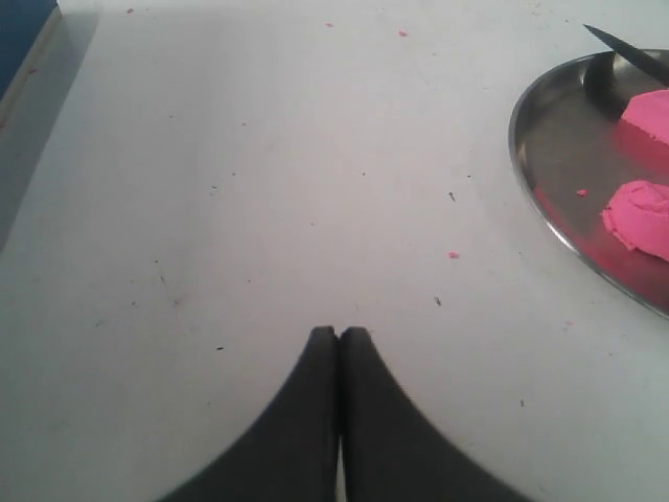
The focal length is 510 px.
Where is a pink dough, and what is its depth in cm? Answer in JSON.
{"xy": [635, 214], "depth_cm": 27.5}
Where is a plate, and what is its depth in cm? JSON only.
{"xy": [570, 143], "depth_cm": 33.4}
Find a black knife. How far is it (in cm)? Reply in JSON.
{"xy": [649, 65], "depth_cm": 38.4}
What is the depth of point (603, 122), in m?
0.350
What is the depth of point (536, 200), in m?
0.286
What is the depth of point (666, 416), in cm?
21.8
